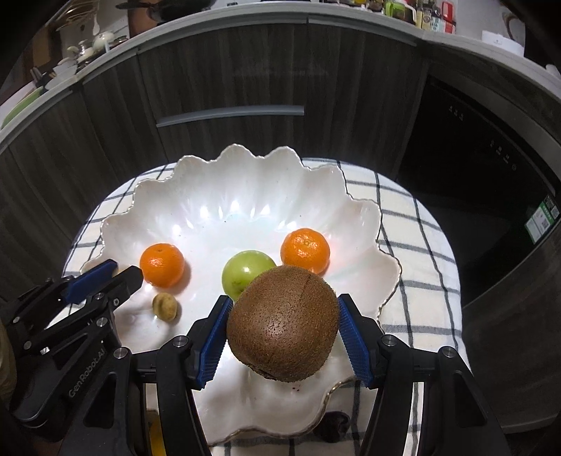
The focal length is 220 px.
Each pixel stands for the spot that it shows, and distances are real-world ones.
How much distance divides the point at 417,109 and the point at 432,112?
0.096 m

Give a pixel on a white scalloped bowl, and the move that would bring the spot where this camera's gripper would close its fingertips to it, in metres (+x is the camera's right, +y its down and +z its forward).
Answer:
(244, 182), offset (-0.048, -0.109, 0.124)

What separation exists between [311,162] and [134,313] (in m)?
0.325

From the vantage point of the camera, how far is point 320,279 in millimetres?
108

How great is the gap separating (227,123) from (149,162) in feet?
1.461

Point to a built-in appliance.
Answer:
[491, 168]

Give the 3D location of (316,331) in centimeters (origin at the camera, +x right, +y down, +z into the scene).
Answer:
(1.4, 3.9, 8.8)

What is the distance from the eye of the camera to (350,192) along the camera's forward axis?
29.2cm

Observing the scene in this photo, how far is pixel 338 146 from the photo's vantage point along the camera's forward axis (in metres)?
0.755

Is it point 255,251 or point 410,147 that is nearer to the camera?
point 255,251

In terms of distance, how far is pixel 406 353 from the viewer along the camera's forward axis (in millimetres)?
62

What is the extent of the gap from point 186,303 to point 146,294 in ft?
0.166

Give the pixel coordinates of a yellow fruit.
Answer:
(154,435)

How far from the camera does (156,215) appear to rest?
0.743 ft

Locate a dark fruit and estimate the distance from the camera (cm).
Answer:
[332,424], 11.8 cm

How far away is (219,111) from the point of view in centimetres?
65.6

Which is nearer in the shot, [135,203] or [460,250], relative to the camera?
[135,203]

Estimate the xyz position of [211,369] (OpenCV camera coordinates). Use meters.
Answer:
(-0.029, 0.051, 0.071)

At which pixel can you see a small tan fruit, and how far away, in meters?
[164, 305], 0.168 meters

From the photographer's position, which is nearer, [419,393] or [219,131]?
[419,393]

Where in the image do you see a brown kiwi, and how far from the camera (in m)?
(283, 330), 0.085 m

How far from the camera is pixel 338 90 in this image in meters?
0.571

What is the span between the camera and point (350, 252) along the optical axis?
0.639 ft
